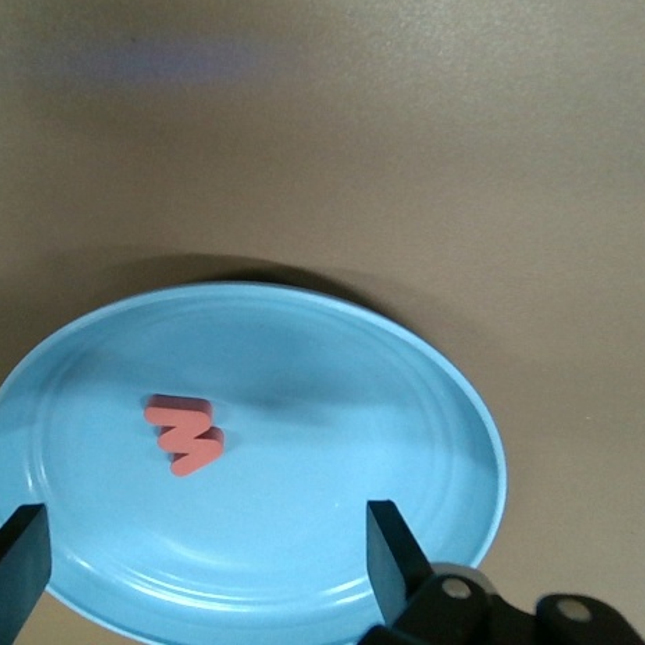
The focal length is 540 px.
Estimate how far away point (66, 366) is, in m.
0.191
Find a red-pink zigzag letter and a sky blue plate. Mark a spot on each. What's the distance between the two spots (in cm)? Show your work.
Red-pink zigzag letter: at (185, 433), depth ≈ 20.5 cm
Sky blue plate: at (381, 396), depth ≈ 19.7 cm
Difference in the image plane ≈ 7.4 cm
Depth difference = 20.5 - 19.7 = 0.8 cm
Total distance = √(difference in the image plane² + depth difference²) = √(7.4² + 0.8²) = 7.4 cm
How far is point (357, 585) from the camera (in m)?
0.240
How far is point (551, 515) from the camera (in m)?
0.232
